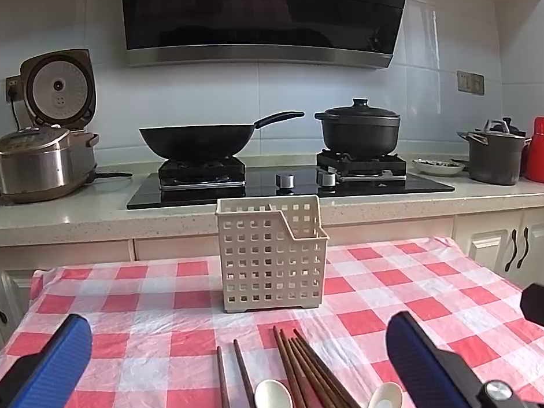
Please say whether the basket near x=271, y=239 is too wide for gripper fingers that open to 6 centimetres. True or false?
true
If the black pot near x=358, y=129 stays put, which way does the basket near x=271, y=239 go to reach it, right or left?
right
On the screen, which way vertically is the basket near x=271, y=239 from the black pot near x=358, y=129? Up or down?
down
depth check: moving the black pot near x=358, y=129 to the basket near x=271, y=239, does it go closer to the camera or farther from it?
closer
